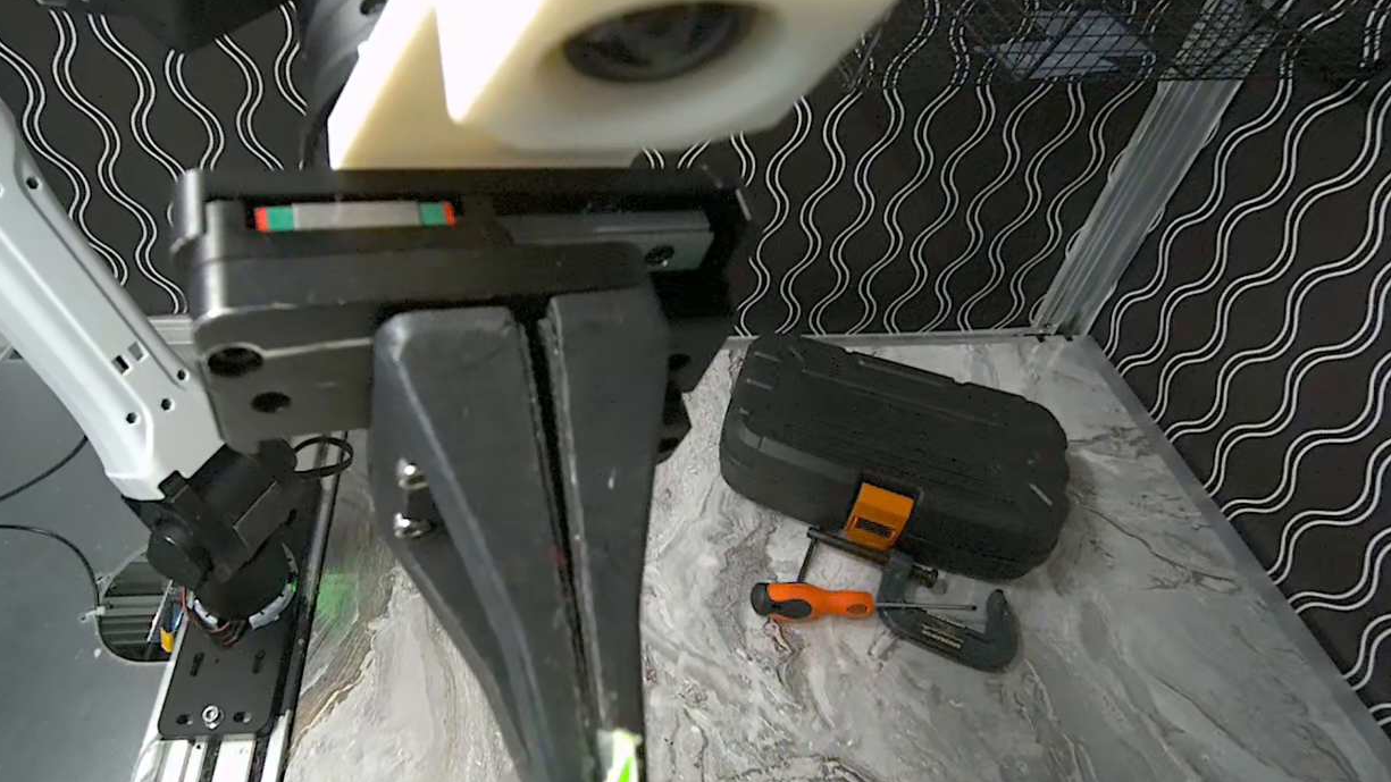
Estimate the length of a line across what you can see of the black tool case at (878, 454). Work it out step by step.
True size ~ 25.2 cm
Opposite edges: (726, 413), (1067, 506)
Apparent size = sqrt((1067 - 726)**2 + (506 - 413)**2) = 353 px
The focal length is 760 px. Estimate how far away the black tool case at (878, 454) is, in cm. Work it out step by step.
Depth = focal length * true size / apparent size = 760 * 25.2 / 353 = 54.3 cm
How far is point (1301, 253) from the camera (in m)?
0.601
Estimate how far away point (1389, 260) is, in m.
0.540
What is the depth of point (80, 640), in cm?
52.3
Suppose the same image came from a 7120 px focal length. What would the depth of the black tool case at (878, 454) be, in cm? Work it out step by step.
Depth = focal length * true size / apparent size = 7120 * 25.2 / 353 = 508.3 cm
